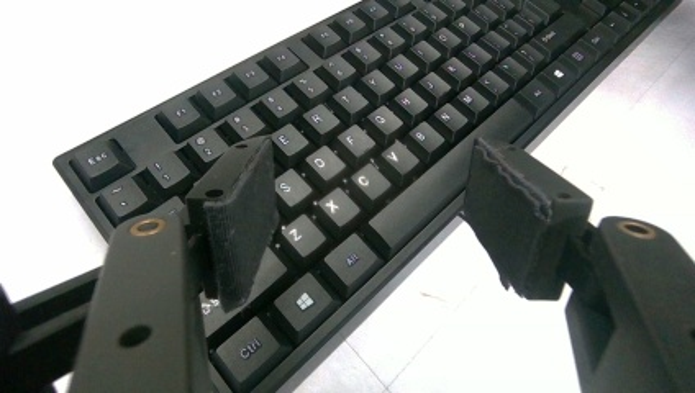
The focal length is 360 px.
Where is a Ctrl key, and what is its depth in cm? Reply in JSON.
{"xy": [251, 352], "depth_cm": 11.9}
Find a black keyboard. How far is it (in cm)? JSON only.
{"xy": [412, 77], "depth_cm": 18.5}
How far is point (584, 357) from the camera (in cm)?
6.7
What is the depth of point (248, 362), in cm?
11.8
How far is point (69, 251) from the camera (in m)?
0.145
